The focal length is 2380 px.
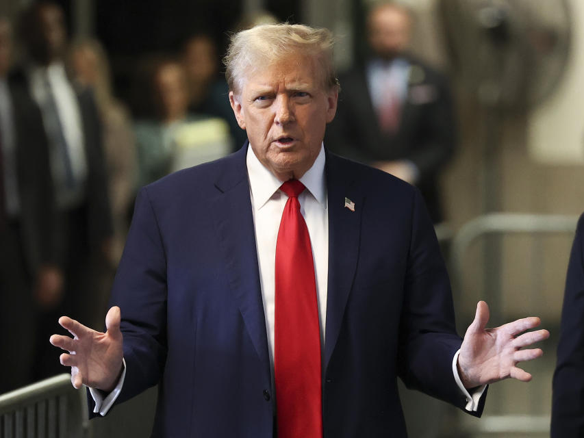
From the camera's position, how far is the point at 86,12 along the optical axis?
16727 millimetres

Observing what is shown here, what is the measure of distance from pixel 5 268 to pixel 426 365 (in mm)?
6409

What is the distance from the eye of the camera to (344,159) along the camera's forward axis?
563 centimetres

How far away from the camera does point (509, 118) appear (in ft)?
59.1

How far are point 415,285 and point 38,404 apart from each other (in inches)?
38.8

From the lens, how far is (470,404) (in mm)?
5186

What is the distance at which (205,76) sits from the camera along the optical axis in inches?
605

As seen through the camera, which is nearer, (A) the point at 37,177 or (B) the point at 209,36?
(A) the point at 37,177

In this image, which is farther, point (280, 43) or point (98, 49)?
point (98, 49)

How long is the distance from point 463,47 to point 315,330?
12505 millimetres

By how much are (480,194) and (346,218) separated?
12.9m

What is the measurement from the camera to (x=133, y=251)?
17.6ft

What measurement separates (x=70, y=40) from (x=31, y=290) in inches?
187

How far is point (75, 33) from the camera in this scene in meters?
16.6

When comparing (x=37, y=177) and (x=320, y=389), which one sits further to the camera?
(x=37, y=177)

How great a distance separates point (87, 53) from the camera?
14009mm

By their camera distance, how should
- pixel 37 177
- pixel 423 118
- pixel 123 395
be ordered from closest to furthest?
pixel 123 395 < pixel 37 177 < pixel 423 118

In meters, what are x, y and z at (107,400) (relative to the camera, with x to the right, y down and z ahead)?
(-0.39, 0.39, 5.04)

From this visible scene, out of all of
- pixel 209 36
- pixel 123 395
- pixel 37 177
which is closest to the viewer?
pixel 123 395

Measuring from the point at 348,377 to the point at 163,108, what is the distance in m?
9.05

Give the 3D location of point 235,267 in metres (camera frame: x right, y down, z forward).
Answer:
(-0.12, 0.11, 5.21)

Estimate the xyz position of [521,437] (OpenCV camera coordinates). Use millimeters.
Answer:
(1156, 1103, 11983)

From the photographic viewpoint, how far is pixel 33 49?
12579 mm
